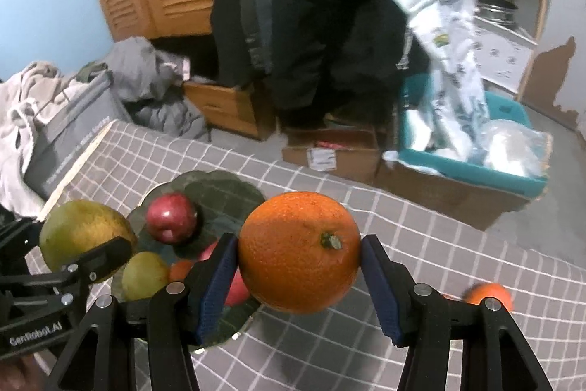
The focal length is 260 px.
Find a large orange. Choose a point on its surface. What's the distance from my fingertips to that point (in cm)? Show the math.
Where the fingertips would meet: at (300, 245), depth ≈ 12.9 cm
Large orange: at (299, 243), depth ≈ 9.8 cm
Ahead = object depth − fingertip depth = 9.8 − 12.9 = -3.1 cm
Right of the fingertips ≈ -0.1 cm
Down from the fingertips ≈ -1.0 cm
Total distance = √(ahead² + right² + down²) = √((-3.1)² + (-0.1)² + (-1.0)²) = 3.3 cm
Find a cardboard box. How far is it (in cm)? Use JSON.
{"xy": [354, 160], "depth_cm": 69.1}
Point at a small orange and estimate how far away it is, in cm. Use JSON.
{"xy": [482, 291], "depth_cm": 20.9}
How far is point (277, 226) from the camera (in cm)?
10.3
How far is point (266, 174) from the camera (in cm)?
36.6
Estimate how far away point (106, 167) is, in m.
0.419
